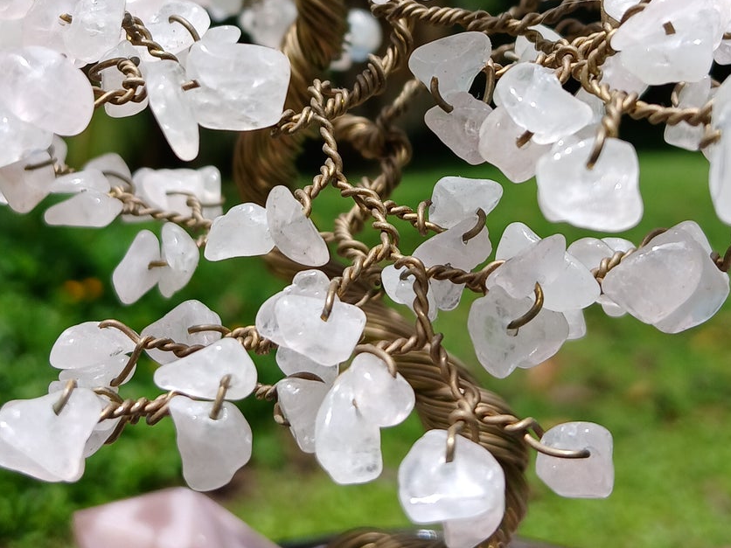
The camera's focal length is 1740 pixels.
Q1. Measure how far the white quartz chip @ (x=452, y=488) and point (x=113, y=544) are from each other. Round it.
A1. ~9 cm

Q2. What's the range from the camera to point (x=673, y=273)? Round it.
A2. It's about 19 cm away.

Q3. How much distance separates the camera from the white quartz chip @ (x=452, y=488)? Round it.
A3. I'd estimate 18 cm.

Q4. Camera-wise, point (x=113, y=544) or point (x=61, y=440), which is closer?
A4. That would be point (x=61, y=440).

